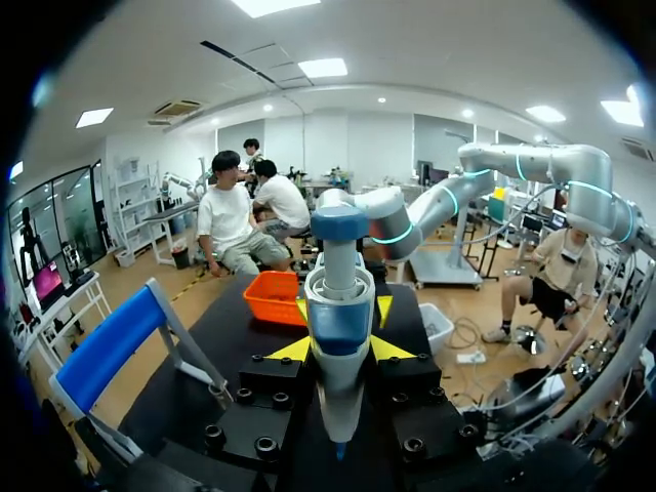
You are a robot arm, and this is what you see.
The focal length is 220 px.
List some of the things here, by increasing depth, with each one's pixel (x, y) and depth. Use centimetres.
- orange plastic basket: [272, 295], 71.0 cm
- white power strip: [478, 357], 118.9 cm
- white plastic basket: [438, 328], 133.3 cm
- black trash bin: [181, 260], 244.6 cm
- computer monitor: [422, 167], 450.1 cm
- computer monitor: [436, 175], 457.5 cm

